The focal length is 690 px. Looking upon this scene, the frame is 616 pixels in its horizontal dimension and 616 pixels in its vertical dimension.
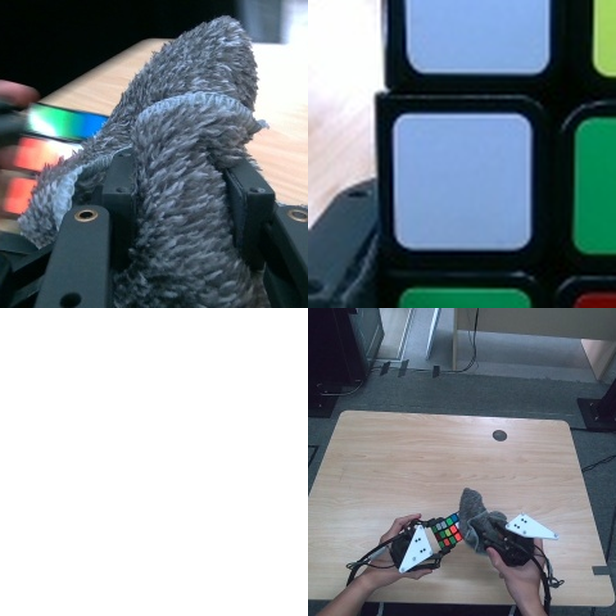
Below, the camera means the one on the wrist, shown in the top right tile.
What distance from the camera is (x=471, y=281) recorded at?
3.25 inches

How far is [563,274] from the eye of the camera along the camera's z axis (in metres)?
0.08

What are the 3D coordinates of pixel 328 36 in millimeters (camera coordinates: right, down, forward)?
(-88, -78, 489)

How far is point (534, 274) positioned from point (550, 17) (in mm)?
30

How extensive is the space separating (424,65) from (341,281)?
0.086 feet

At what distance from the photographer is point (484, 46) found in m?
0.08

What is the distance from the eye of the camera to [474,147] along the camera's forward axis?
0.265 ft

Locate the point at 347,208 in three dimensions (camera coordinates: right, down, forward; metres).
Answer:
(-0.015, 0.008, 0.098)

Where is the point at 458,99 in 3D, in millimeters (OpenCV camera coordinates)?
(0, -6, 80)

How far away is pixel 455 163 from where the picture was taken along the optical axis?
0.08 m

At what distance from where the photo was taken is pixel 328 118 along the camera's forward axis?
393mm

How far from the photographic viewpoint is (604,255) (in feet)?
0.27

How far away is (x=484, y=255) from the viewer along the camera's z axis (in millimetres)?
83

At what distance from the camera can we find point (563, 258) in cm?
8.2
